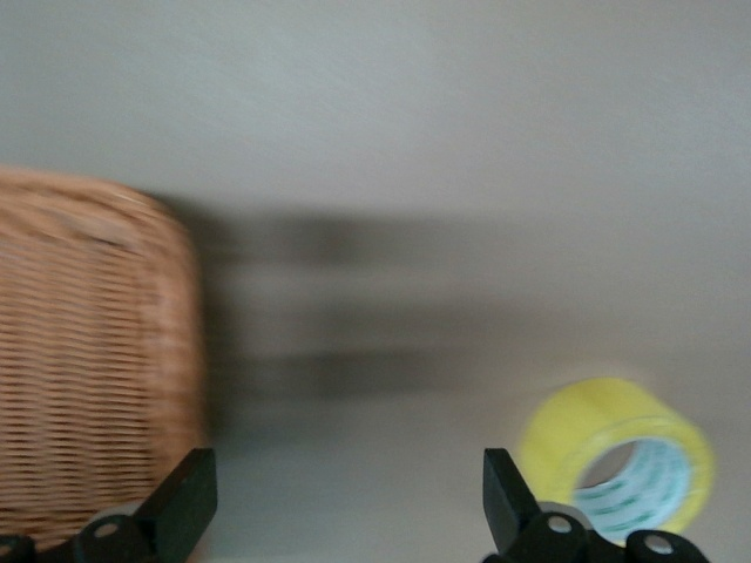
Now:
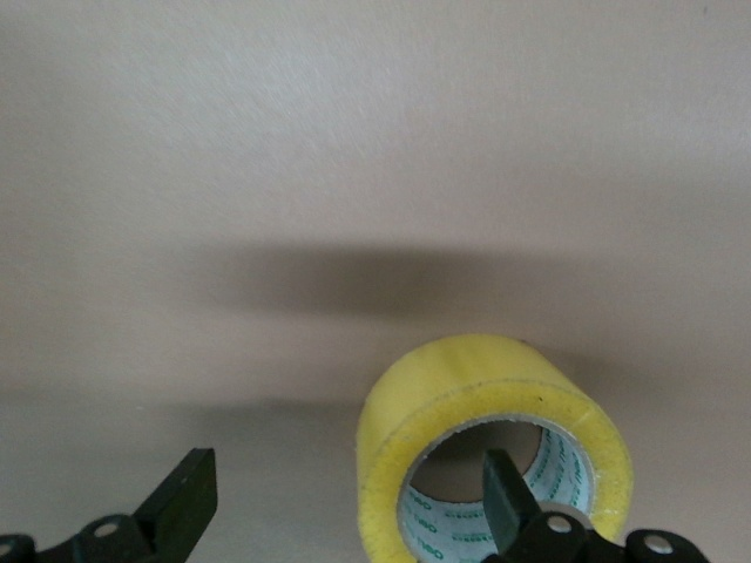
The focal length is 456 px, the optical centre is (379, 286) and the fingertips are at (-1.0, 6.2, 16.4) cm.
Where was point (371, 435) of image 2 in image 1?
[547, 453]
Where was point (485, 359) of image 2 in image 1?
[618, 401]
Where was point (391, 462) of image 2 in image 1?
[573, 472]
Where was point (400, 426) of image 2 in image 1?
[578, 448]
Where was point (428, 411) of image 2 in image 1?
[596, 438]
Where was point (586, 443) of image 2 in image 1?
[685, 450]
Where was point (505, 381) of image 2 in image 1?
[640, 418]
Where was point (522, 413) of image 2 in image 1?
[648, 435]
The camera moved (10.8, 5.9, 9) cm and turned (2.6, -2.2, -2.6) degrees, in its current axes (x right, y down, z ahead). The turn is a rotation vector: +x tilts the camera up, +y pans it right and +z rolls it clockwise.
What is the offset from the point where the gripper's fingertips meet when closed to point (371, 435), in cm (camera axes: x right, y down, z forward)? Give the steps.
Same point in image 1: (547, 453)
Lens distortion: small
Without the rotation = (547, 453) rotated by (-2.6, 2.2, 2.6) degrees = (562, 488)
Disparity in x = 562 - 371 = 191 px
Pixels from centre = 562 - 379 = 183 px
Depth = (focal length × move right - pixels from centre × move ahead) / disparity = (456 × 10.8 - 183 × 9) / 191 = (4924.8 - 1647) / 191 = 3277.8 / 191 = 17.2 cm
Right of the camera = (x - centre x) × depth / focal length = (371 - 379) × 17.2 / 456 = -0.3 cm
Down from the camera = (y - centre y) × depth / focal length = (435 - 286) × 17.2 / 456 = 5.6 cm
From the fingertips = (right, down, depth) - fingertips = (-0.3, 5.6, 17.2) - (-1.0, 6.2, 16.4) = (0.7, -0.6, 0.8) cm
Would the fingertips close on that exact spot? maybe
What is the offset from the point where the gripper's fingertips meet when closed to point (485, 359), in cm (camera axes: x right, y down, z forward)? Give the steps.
Same point in image 1: (618, 401)
Lens distortion: small
Without the rotation = (618, 401) rotated by (-2.6, 2.2, 2.6) degrees = (638, 438)
Disparity in x = 638 - 485 = 153 px
Pixels from centre = 638 - 379 = 259 px
Depth = (focal length × move right - pixels from centre × move ahead) / disparity = (456 × 10.8 - 259 × 9) / 153 = (4924.8 - 2331) / 153 = 2593.8 / 153 = 17.0 cm
Right of the camera = (x - centre x) × depth / focal length = (485 - 379) × 17.0 / 456 = 4.0 cm
Down from the camera = (y - centre y) × depth / focal length = (359 - 286) × 17.0 / 456 = 2.7 cm
From the fingertips = (right, down, depth) - fingertips = (4.0, 2.7, 17.0) - (-1.0, 6.2, 16.4) = (5.0, -3.5, 0.6) cm
Would the fingertips close on that exact spot? no
